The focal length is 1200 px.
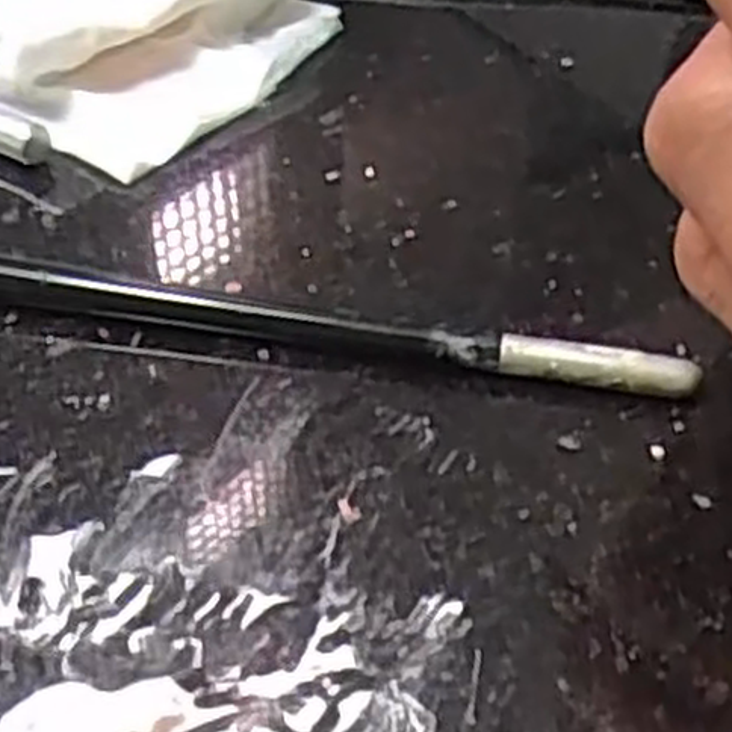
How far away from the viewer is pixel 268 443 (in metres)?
0.169

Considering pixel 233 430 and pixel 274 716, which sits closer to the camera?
pixel 274 716

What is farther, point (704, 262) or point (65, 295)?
point (65, 295)

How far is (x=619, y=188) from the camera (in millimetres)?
216

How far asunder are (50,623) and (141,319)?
55mm

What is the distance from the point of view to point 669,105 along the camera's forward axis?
0.129 m

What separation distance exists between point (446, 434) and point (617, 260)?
0.050 m

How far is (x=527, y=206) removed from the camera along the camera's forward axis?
213mm

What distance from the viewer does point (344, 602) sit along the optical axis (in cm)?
15.0

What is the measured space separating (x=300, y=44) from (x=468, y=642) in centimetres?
14.2

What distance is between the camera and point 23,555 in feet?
0.507

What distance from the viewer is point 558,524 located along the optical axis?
161 mm

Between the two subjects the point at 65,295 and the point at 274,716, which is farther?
the point at 65,295

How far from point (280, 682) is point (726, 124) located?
0.080 m

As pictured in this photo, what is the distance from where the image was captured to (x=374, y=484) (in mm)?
165

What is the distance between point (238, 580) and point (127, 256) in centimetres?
7.1

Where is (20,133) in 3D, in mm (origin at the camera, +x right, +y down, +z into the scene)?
(-64, -43, 216)

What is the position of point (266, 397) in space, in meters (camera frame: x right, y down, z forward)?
(-0.015, 0.005, 0.176)

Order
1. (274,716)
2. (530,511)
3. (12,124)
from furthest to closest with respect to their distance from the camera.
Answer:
(12,124) > (530,511) > (274,716)

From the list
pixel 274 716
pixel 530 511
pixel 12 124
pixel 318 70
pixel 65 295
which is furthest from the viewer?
pixel 318 70

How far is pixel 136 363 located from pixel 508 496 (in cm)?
5.9

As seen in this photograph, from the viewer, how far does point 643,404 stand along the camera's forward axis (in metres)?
0.176

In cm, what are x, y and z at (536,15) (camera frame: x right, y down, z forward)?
(3.8, -7.9, 26.7)
